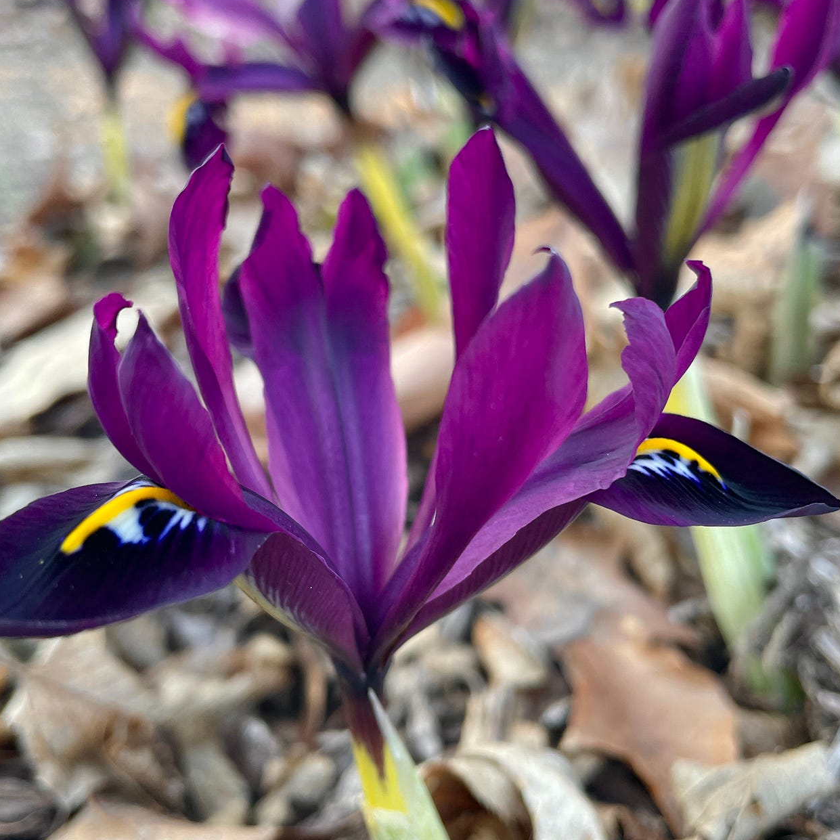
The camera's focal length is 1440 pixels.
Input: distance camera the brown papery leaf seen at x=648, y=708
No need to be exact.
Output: 195 millimeters
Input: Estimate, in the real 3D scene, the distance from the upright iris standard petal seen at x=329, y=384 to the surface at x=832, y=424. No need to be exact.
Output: 119 millimeters
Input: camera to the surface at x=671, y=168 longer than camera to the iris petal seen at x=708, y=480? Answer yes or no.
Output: yes
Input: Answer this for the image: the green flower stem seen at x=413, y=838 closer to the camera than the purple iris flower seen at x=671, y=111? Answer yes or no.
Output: yes
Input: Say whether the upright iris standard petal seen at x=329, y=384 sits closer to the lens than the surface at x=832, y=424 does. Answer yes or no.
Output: yes
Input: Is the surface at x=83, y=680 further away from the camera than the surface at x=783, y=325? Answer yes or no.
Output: no
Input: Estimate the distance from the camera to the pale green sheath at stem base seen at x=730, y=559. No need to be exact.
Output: 201 millimeters
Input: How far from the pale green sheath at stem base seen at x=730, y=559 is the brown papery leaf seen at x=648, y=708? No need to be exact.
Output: 24 millimeters
